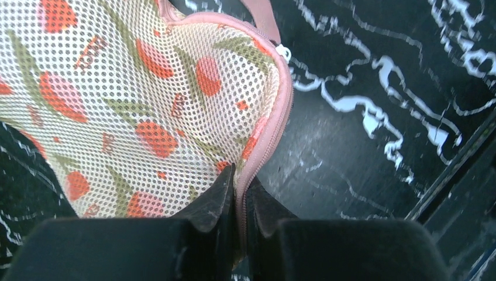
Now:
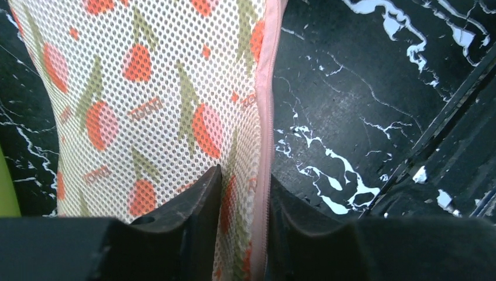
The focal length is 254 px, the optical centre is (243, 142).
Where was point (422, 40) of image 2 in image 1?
[399, 138]
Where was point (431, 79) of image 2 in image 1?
[406, 176]
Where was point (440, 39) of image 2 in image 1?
[415, 138]
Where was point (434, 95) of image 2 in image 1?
[409, 192]
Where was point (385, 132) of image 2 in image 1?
hidden
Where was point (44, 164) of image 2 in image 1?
hidden
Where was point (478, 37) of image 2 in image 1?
[451, 137]
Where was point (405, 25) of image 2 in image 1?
[383, 123]
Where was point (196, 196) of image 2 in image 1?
on the gripper
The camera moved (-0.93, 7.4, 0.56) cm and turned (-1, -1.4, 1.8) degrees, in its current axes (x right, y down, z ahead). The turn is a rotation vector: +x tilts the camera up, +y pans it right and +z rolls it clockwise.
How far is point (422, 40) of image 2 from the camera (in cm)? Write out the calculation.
Match in image 1: (399, 138)
Lens distortion: small
With the camera's turn undone = (399, 138) rotated by (1, 1.4, -1.8) degrees = (407, 128)
Disparity in y = 128 − 40 = 88 px
Pixels from centre = 128 − 142 = -14 px
Depth = (focal length × move down − pixels from centre × move ahead) ÷ disparity = (254 × 7.4 − (-14) × 0.56) ÷ 88 = (1879.6 − (-7.84)) ÷ 88 = 1887.44 ÷ 88 = 21.4 cm
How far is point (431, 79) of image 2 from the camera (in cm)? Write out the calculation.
Match in image 1: (406, 176)
Lens distortion: small
With the camera's turn undone = (406, 176) rotated by (1, 1.4, -1.8) degrees = (415, 167)
Disparity in y = 167 − 79 = 88 px
Pixels from centre = 167 − 142 = 25 px
Depth = (focal length × move down − pixels from centre × move ahead) ÷ disparity = (254 × 7.4 − 25 × 0.56) ÷ 88 = (1879.6 − 14) ÷ 88 = 1865.6 ÷ 88 = 21.2 cm
